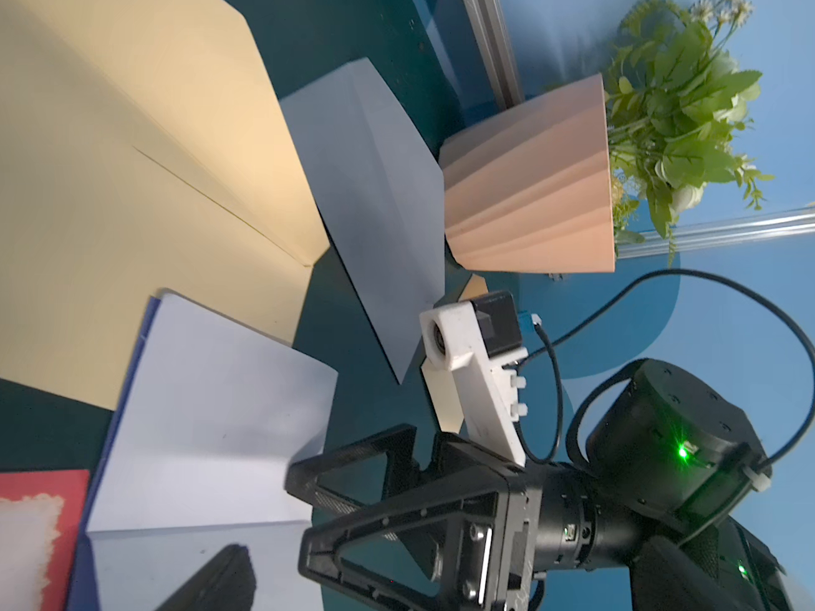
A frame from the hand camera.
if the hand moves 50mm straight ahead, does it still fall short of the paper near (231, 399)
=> yes
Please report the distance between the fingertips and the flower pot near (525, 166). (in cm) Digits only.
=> 35.6
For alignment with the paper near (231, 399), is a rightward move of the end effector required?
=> no
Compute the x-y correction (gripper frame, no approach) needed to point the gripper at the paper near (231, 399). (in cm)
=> left by 10.3; down by 3.9
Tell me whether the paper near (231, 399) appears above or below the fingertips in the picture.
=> above
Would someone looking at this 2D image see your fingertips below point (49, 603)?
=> no
